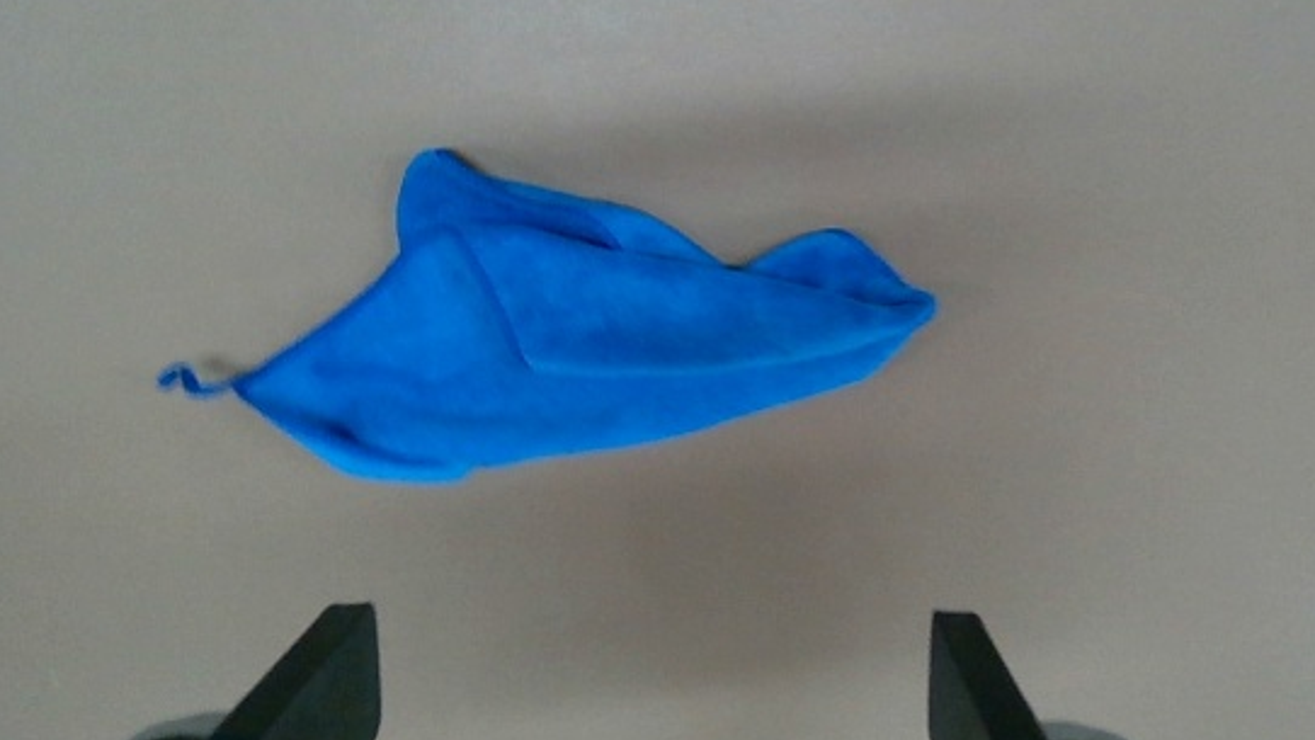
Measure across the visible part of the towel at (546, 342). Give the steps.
Physical size ≈ 12.8 cm
Opposite edges: (523, 460), (575, 198)
Size in pixels = √((575 - 523)² + (460 - 198)²) = 267 px
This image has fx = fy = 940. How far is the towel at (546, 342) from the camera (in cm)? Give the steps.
Depth = focal length · physical size / size in pixels = 940 · 12.8 / 267 = 45.1 cm
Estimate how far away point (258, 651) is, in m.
0.504
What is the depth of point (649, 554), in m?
0.495
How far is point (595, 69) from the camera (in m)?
0.426
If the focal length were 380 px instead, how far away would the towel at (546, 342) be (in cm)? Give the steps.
Depth = focal length · physical size / size in pixels = 380 · 12.8 / 267 = 18.2 cm
